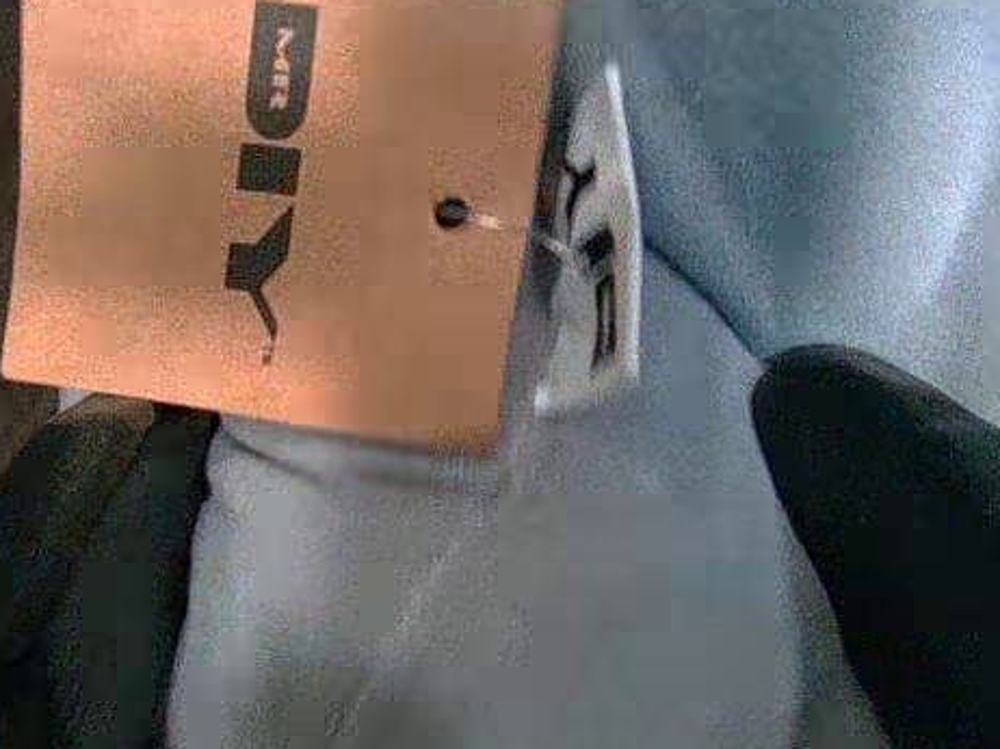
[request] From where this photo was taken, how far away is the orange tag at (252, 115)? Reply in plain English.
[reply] The distance between the lens and the orange tag at (252, 115) is 3.1 inches.
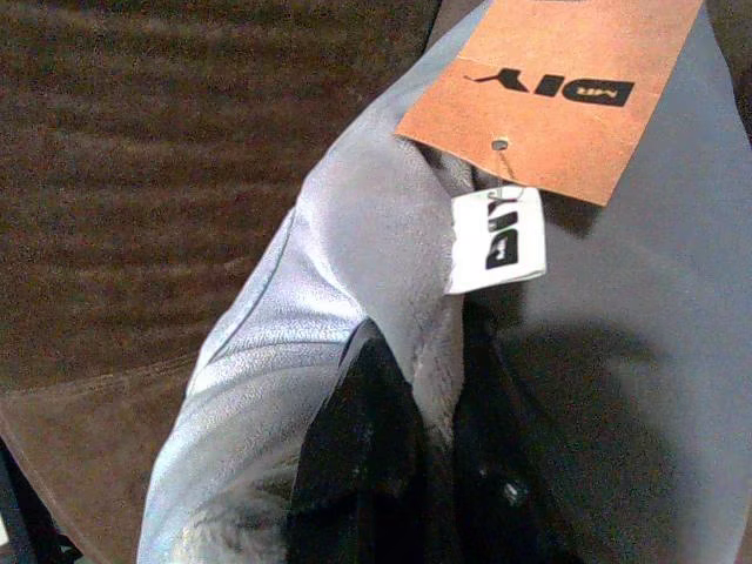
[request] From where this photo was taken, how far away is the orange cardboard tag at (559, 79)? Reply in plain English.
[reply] The distance between the lens and the orange cardboard tag at (559, 79) is 4.2 inches.
